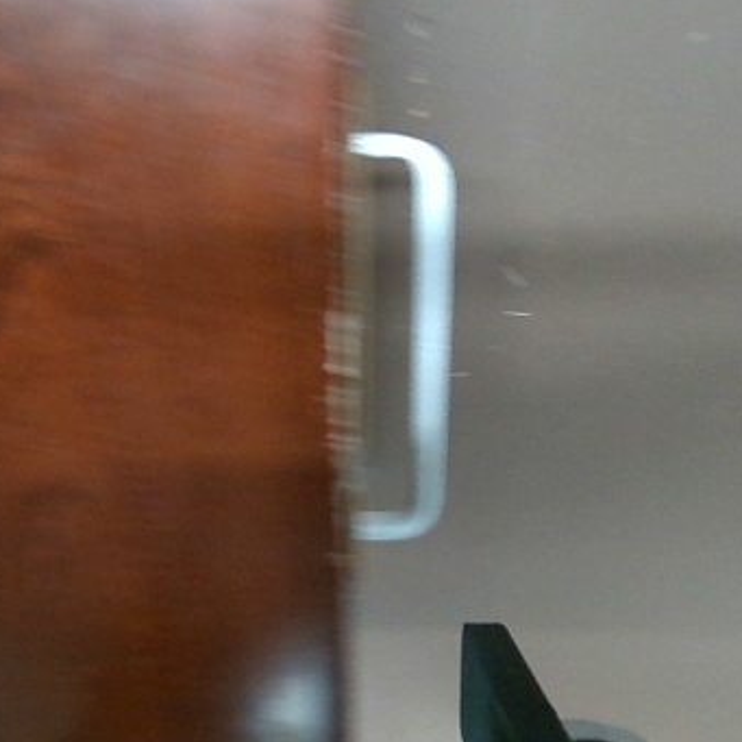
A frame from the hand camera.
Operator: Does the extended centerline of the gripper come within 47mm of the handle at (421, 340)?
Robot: No
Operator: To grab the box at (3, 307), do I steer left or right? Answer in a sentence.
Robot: Relative to my fingers, the box at (3, 307) is on my left.
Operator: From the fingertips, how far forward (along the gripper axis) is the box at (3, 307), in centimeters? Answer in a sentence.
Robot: Ignoring sideways offset, the box at (3, 307) is ahead of the fingertips along the gripper's pointing direction by 11.8cm.
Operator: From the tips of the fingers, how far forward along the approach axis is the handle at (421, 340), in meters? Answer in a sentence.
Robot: The along-axis distance from the fingertips to the handle at (421, 340) works out to 0.325m.
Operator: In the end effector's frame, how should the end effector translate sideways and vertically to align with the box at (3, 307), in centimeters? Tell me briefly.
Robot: Move 7.7cm left and 6.2cm up.
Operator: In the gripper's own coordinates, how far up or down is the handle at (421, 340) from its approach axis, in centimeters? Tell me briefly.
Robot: Go 3.3cm up.
